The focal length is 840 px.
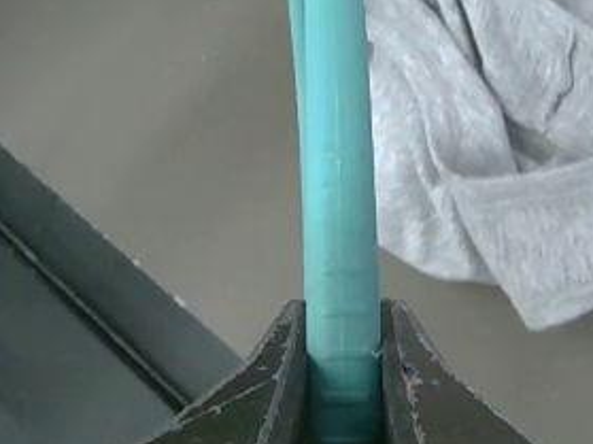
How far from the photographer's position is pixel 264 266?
0.410 meters

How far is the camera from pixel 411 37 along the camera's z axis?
352 mm

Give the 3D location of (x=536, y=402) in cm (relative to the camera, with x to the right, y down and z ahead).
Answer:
(10.0, 7.5, 33.9)

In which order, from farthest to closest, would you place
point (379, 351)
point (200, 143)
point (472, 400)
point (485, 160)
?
point (200, 143), point (485, 160), point (379, 351), point (472, 400)

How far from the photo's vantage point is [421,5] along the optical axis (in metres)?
0.350

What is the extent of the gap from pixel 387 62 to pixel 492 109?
5.2 centimetres

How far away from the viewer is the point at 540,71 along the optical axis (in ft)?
1.074

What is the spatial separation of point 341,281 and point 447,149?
22.5 centimetres

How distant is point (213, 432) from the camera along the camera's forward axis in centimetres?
8.9

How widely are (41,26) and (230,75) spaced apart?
0.145 metres

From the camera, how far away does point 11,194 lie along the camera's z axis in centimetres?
50.4

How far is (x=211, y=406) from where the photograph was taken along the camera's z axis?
0.317 ft

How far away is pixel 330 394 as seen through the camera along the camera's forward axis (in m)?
0.114

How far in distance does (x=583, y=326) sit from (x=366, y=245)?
0.805 feet

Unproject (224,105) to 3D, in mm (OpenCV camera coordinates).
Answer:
(-38, -62, 446)

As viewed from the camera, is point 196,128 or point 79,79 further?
point 79,79

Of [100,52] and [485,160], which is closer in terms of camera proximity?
[485,160]
